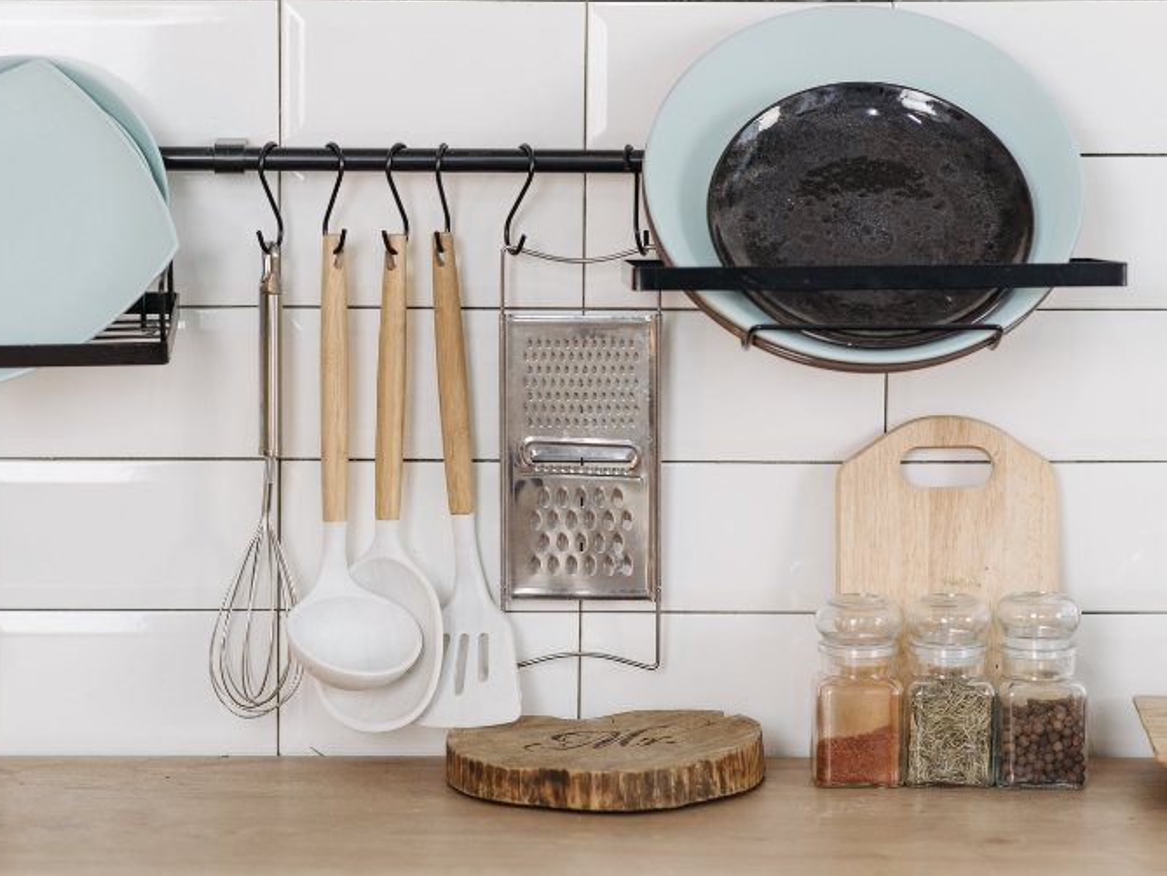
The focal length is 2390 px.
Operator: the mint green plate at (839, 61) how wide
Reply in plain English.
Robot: Close to 0.9 feet.
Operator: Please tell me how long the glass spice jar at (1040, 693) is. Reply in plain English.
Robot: 0.4 feet.
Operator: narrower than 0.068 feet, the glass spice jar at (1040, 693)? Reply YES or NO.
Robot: NO
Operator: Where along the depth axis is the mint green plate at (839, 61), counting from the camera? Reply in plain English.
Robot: That's 4.8 feet.
